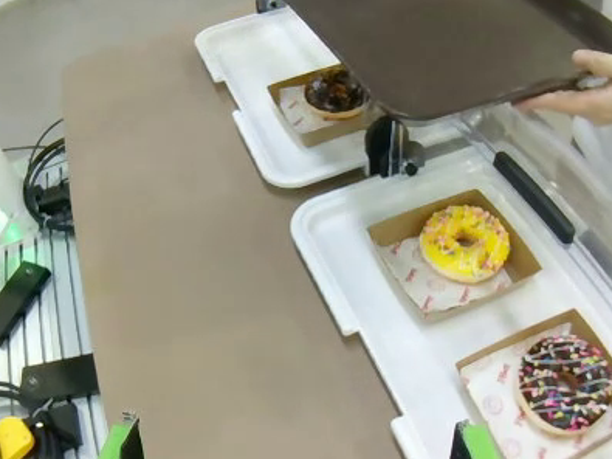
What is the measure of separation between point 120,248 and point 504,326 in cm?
45.5

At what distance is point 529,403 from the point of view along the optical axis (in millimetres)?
448

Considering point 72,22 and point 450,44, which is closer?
point 450,44

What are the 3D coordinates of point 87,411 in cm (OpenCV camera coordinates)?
(-28.8, 23.7, 67.5)

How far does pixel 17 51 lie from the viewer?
2906mm

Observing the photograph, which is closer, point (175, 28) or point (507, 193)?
point (507, 193)

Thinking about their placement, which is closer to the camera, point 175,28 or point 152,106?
point 152,106

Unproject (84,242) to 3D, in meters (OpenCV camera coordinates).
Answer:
(-0.283, 0.013, 0.682)

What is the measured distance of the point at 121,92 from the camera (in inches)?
35.71

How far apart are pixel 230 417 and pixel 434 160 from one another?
390 millimetres

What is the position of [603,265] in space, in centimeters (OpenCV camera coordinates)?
(20.7, 2.1, 35.3)

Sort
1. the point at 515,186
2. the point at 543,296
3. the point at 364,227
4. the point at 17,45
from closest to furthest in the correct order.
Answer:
the point at 515,186 < the point at 543,296 < the point at 364,227 < the point at 17,45

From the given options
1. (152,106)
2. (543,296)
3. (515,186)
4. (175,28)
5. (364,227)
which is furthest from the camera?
(175,28)

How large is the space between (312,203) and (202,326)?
18.7 cm

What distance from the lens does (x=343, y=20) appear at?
0.559 m

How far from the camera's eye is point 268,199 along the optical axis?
2.280 feet

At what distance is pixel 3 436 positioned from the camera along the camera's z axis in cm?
62.0

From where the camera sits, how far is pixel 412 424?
18.25 inches

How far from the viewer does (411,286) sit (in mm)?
575

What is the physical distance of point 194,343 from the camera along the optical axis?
22.36 inches

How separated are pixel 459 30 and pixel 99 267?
0.489 m

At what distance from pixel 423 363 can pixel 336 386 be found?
86 mm

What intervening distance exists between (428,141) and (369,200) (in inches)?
5.02
